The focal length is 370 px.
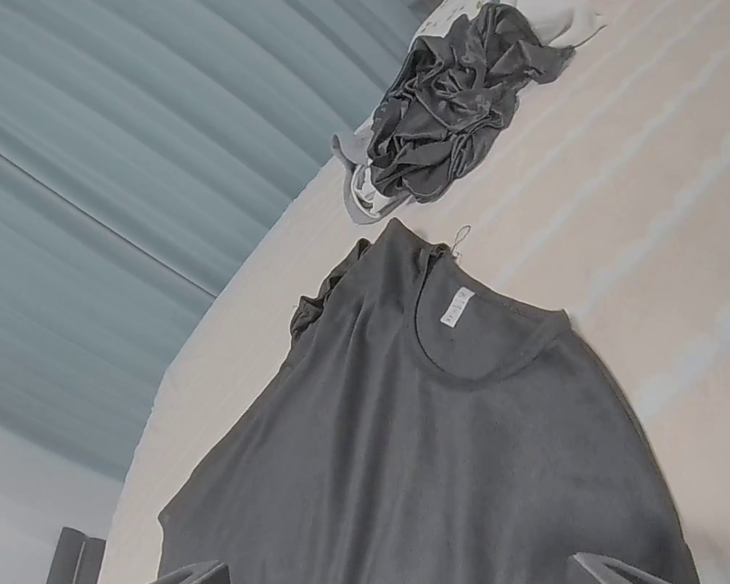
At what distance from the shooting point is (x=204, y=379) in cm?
85.0

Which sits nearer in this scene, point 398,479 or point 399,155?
point 398,479

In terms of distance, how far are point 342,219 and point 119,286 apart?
5.054 ft

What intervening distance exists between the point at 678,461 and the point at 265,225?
5.763ft

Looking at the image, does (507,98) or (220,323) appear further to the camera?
(220,323)

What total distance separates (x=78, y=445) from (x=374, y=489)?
2.720m

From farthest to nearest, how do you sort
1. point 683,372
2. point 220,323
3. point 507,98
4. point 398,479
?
point 220,323 > point 507,98 > point 398,479 > point 683,372

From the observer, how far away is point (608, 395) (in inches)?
5.99

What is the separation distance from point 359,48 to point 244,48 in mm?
462

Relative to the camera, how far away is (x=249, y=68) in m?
1.456

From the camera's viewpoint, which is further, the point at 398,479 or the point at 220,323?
the point at 220,323

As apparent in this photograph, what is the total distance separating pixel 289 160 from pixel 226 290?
24.92 inches

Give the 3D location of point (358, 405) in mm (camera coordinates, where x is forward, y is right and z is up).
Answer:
(302, -6, -94)

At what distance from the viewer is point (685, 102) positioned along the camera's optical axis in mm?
235

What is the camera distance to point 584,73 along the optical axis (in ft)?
1.255

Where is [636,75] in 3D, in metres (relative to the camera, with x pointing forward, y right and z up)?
(0.305, 0.259, 0.229)

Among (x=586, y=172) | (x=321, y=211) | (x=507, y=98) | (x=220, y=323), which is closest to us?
(x=586, y=172)

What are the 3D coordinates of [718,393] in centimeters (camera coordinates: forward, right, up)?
(11.7, 15.2, -3.5)

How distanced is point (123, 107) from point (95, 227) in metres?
0.552

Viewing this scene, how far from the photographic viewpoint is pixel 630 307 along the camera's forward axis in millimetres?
179

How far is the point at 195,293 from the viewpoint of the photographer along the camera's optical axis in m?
1.794

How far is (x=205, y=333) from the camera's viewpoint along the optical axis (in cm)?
126.0

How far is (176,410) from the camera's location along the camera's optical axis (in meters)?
0.930
